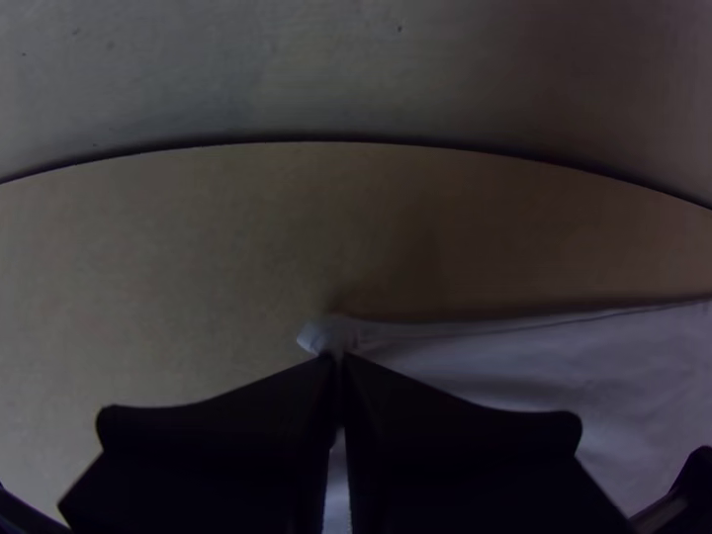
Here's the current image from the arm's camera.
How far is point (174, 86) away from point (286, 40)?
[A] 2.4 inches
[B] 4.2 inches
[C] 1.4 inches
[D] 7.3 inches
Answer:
[A]
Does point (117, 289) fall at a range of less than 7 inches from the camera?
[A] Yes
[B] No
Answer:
[A]
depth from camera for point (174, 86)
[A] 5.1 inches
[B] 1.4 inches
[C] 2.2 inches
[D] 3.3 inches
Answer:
[A]
